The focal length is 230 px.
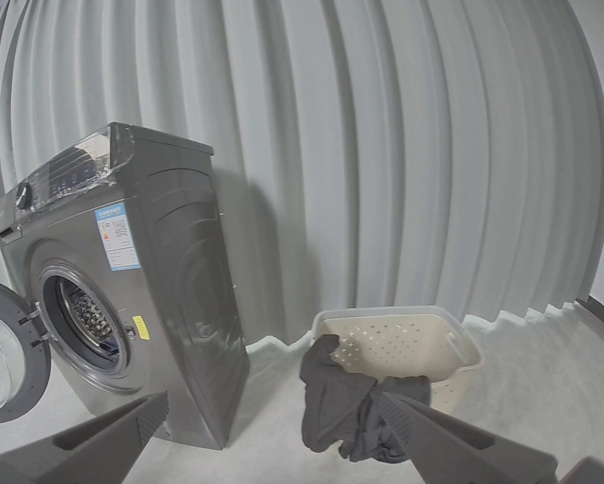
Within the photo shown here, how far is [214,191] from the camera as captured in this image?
66.4cm

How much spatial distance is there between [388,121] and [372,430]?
2.877ft

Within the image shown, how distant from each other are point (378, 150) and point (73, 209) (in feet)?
2.881

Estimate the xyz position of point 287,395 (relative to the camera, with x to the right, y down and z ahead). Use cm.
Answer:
(-4.1, 55.1, 70.9)

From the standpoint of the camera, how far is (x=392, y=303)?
959 mm

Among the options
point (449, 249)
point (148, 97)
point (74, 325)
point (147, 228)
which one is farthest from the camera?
point (449, 249)

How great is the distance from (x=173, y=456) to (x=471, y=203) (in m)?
1.401

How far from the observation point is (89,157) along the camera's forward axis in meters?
0.267

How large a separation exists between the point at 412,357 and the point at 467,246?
21.18 inches

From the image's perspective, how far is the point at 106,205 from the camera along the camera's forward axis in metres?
0.291

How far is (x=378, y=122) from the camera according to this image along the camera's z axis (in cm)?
76.5

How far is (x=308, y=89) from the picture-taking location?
756 millimetres

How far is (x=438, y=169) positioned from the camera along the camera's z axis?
0.789 metres

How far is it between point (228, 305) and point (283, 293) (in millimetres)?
258

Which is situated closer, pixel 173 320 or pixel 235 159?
pixel 173 320

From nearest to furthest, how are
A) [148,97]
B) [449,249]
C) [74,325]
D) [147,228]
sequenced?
[147,228], [74,325], [148,97], [449,249]

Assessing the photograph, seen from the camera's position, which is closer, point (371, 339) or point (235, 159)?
point (371, 339)

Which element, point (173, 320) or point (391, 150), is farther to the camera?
point (391, 150)

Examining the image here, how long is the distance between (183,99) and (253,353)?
1.119m

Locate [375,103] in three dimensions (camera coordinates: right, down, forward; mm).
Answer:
(263, -484, 745)

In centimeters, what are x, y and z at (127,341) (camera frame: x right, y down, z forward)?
(-37.7, 20.6, 37.5)

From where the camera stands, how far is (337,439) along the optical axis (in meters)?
0.359

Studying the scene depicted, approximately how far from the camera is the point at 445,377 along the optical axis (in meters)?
0.512
